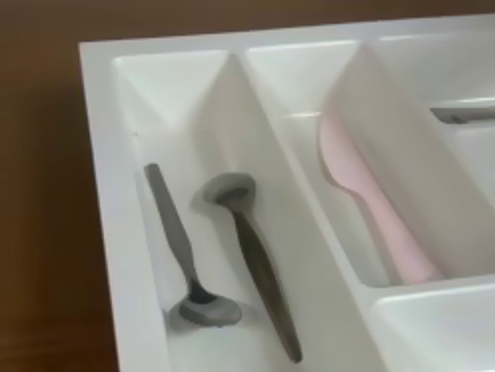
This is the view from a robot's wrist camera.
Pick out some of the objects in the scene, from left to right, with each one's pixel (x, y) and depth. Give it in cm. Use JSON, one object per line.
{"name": "metal spoon", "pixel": [198, 307], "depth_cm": 29.1}
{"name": "metal spoon", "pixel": [236, 193], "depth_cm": 35.0}
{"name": "pink plastic knife", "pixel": [348, 169], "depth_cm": 37.9}

